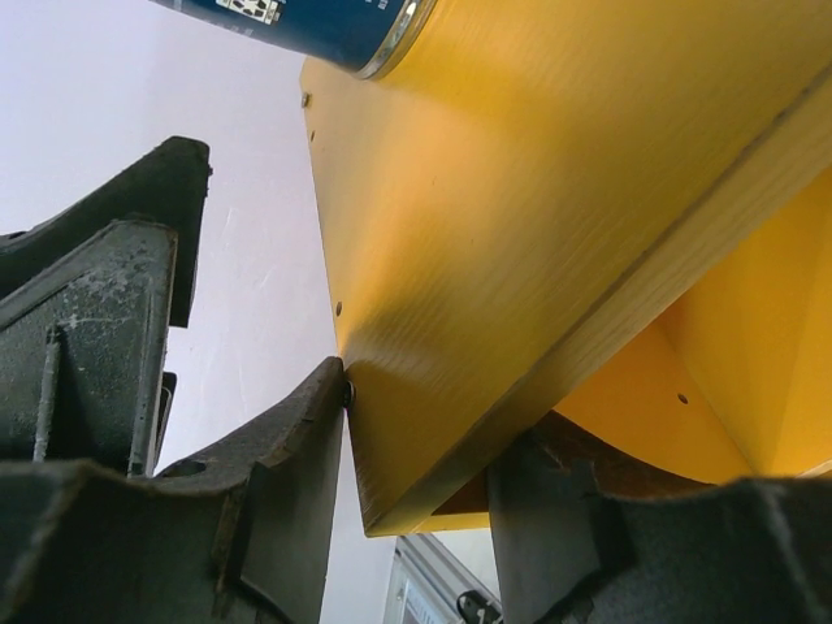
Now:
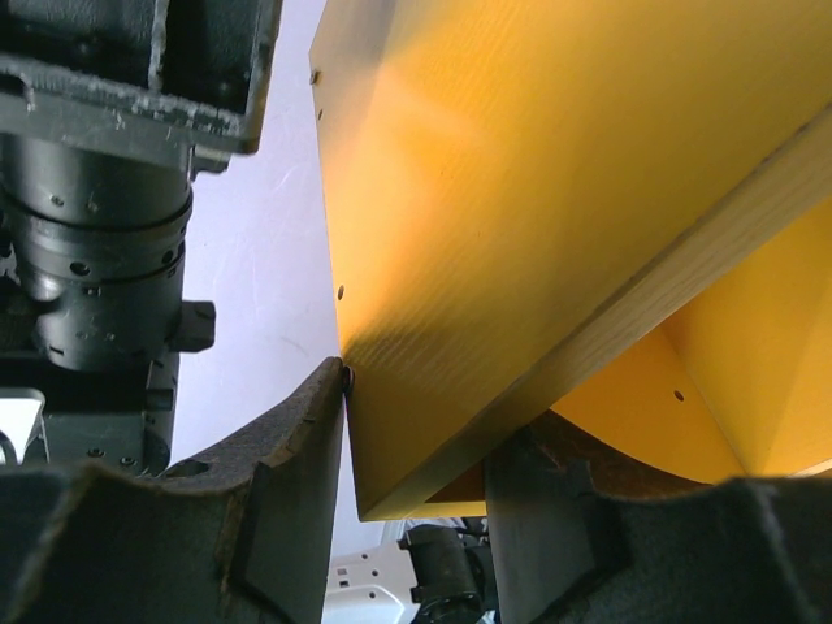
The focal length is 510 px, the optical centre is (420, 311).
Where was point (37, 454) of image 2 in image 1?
out of view
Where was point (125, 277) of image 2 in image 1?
hidden
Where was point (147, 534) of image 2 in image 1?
on the gripper
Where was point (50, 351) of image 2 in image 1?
hidden
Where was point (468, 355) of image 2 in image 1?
moved
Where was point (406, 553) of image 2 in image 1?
out of view
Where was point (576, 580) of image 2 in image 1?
on the gripper
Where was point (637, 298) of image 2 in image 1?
moved
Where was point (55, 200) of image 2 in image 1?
hidden
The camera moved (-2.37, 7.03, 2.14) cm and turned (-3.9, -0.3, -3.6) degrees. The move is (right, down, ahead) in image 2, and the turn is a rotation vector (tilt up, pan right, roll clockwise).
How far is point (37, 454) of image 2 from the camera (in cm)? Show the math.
Match in image 1: out of view, so can't triangulate
Estimated depth ~ 22.0 cm
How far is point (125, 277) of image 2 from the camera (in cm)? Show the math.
Match in image 1: hidden, so can't triangulate
Estimated depth ~ 17.8 cm
